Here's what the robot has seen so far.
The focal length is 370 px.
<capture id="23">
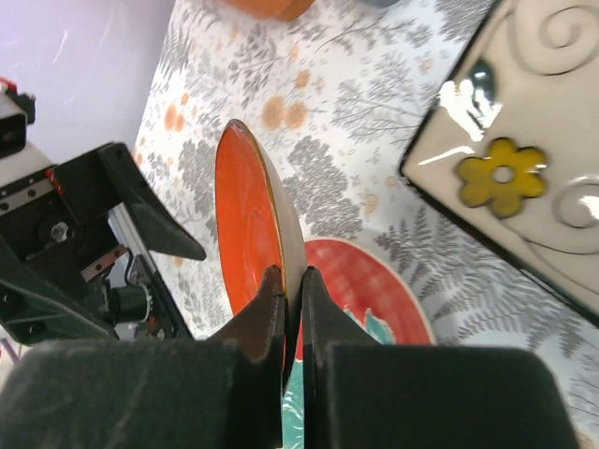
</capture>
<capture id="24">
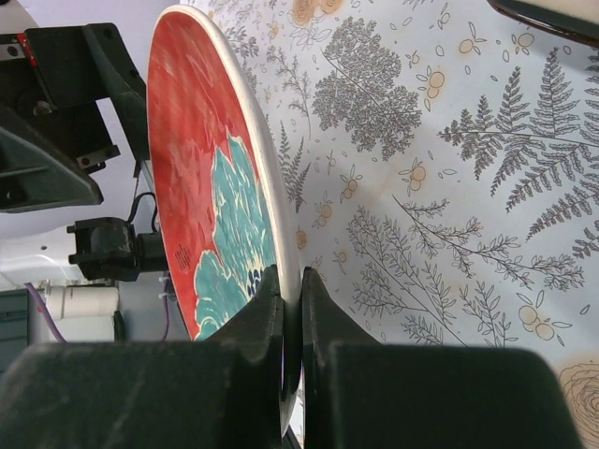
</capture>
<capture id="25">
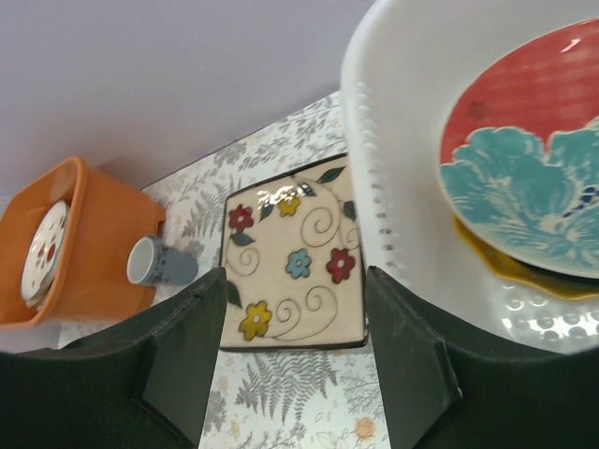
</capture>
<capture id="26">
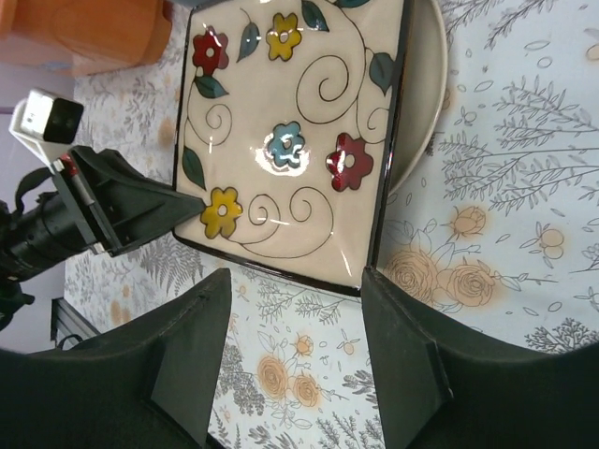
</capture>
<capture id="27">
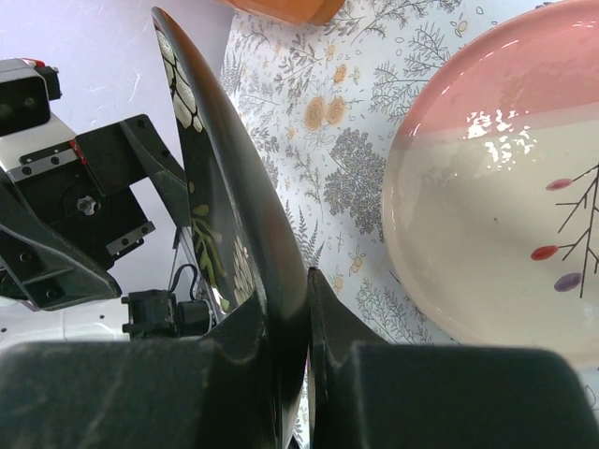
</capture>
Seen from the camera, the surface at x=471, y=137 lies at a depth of 10 inches.
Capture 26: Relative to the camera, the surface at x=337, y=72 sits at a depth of 10 inches.
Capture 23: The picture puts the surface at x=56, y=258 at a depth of 11 inches.
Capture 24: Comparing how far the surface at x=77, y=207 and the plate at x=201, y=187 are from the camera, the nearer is the plate at x=201, y=187.
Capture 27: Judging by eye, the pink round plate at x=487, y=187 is 10 inches from the camera.
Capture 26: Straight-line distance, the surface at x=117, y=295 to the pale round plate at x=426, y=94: 21 inches.
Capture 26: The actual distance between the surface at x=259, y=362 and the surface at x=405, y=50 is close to 12 inches.
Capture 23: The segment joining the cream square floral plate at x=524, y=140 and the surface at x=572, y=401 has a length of 6 inches.
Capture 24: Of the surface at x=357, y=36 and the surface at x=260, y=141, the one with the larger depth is the surface at x=357, y=36.
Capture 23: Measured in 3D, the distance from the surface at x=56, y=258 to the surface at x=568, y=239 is 13 inches.
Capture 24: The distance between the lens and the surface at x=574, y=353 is 7 inches.
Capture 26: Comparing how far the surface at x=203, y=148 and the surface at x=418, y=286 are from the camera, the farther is the surface at x=203, y=148.
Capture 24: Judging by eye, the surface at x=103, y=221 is 20 inches from the camera.
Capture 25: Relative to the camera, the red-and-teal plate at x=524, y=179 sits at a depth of 11 inches.
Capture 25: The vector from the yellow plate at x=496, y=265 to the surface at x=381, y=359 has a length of 9 inches.
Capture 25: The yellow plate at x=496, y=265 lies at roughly 12 inches from the camera.
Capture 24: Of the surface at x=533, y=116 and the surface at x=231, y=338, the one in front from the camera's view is the surface at x=231, y=338.
